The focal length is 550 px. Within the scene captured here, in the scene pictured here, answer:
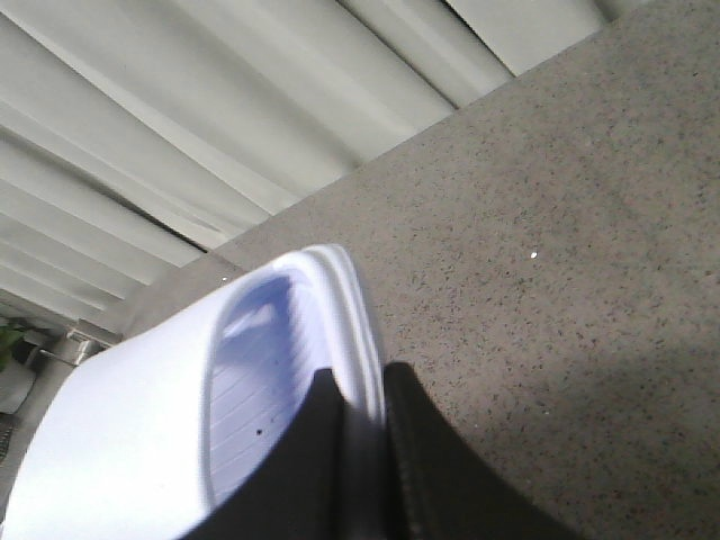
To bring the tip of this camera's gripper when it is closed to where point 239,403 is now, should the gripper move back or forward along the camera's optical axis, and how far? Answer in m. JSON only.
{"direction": "forward", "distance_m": 0.048}

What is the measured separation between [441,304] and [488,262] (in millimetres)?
53

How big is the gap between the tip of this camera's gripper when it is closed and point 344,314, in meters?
0.020

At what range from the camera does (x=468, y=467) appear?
7.7 centimetres

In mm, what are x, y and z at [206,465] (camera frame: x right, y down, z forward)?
(-37, 49, 131)

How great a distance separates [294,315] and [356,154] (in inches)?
23.40

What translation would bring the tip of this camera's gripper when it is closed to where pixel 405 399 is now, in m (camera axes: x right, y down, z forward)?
(0.006, -0.007, -0.021)

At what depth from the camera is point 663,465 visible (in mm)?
278

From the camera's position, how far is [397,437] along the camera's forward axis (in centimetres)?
8.5

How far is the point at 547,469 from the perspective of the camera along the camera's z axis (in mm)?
322

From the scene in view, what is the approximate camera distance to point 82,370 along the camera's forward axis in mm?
180

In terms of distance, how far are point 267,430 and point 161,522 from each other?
0.036 meters

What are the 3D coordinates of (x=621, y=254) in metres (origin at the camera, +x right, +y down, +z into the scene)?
(0.166, -0.002, 0.358)

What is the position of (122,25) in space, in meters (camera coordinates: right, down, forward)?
(-0.263, -0.252, 0.602)

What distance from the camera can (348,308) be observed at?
0.121 meters

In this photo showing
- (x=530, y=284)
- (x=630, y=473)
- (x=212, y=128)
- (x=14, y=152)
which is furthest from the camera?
(x=14, y=152)

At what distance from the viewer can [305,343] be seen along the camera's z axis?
153mm

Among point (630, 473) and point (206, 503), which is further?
point (630, 473)

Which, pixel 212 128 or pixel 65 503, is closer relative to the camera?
pixel 65 503

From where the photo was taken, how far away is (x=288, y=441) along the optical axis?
86 mm

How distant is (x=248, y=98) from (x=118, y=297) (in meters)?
0.809

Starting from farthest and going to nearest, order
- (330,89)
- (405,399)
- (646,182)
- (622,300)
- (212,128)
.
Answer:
(212,128) → (330,89) → (646,182) → (622,300) → (405,399)

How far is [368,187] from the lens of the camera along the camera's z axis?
0.673 meters

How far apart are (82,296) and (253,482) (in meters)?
1.416

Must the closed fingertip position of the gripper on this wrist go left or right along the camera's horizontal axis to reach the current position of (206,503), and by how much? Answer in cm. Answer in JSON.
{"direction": "left", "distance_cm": 3.6}

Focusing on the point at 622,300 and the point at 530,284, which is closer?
the point at 622,300
